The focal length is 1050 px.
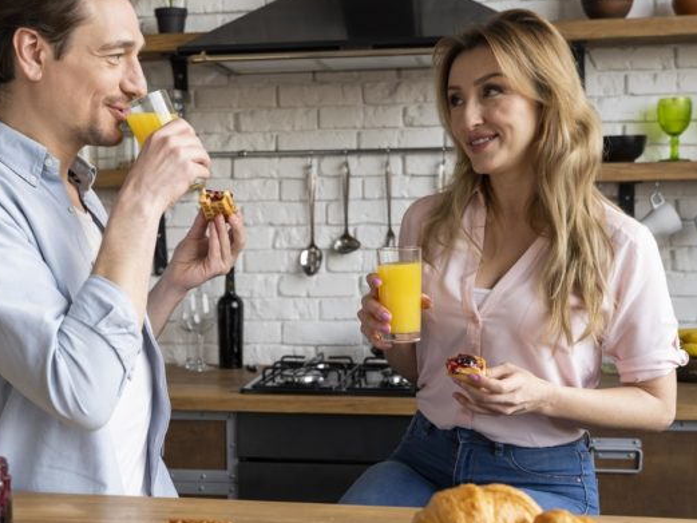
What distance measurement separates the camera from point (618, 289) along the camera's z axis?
2113 mm

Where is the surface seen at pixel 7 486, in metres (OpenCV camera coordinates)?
(-0.41, 0.27, 1.24)

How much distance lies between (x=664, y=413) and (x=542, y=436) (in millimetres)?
249

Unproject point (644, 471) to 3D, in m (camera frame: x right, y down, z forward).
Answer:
(0.81, 0.58, 2.93)

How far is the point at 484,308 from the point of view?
7.10 ft

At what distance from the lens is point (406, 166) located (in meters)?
3.65

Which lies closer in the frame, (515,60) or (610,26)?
(515,60)

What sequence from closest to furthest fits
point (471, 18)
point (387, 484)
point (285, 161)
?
point (387, 484), point (471, 18), point (285, 161)

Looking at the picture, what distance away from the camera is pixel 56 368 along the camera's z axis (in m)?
1.45

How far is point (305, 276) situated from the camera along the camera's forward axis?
146 inches

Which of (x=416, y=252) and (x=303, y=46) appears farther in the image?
(x=303, y=46)

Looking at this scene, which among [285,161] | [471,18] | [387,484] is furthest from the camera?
[285,161]

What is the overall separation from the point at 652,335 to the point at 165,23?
6.84 ft

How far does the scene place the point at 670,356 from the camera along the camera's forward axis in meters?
2.11

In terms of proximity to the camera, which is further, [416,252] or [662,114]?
[662,114]

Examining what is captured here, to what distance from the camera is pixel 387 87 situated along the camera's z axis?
363 cm

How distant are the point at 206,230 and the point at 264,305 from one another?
168cm

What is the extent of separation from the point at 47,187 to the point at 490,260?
0.97 meters

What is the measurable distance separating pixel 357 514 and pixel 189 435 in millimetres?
1661

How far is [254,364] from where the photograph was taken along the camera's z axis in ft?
12.2

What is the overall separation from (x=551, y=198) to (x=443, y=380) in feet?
1.43

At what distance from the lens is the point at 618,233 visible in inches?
84.5

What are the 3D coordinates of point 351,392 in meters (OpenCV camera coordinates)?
(0.01, 0.38, 3.02)
